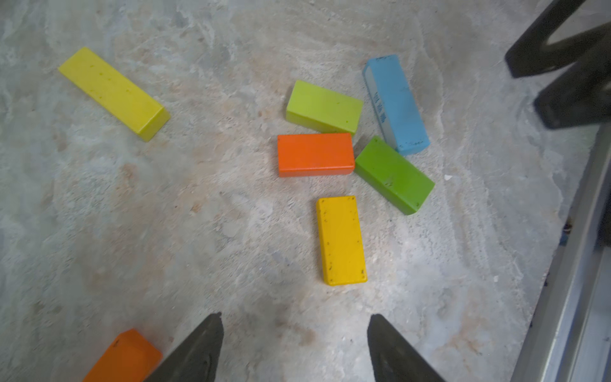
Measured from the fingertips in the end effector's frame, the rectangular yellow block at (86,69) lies 16.5 cm left, 9.9 cm up and 13.1 cm forward.
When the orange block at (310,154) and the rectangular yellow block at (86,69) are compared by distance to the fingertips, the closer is the orange block.
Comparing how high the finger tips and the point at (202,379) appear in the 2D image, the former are higher.
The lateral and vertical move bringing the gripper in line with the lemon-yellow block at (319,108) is 1.8 cm right and 7.3 cm up.
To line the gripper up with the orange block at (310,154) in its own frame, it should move 1.0 cm right and 4.4 cm up.
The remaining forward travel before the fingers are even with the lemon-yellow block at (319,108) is 12.3 cm.
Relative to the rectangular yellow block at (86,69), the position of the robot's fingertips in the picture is lower.
